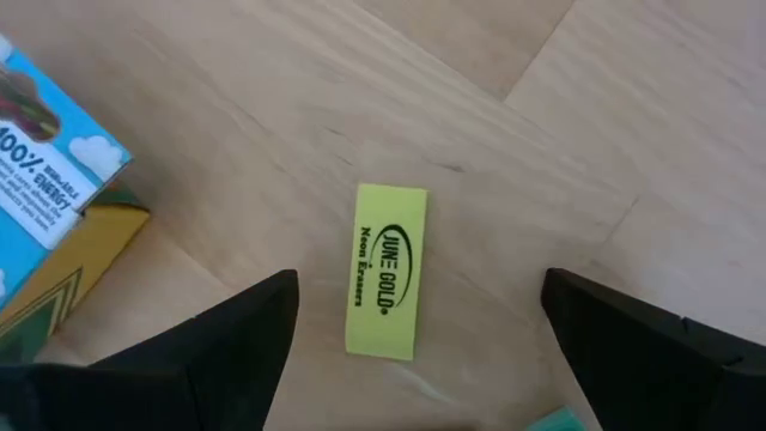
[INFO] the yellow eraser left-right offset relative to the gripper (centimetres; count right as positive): -1
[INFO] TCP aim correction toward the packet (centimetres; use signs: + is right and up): -9, 3
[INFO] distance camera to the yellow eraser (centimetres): 11
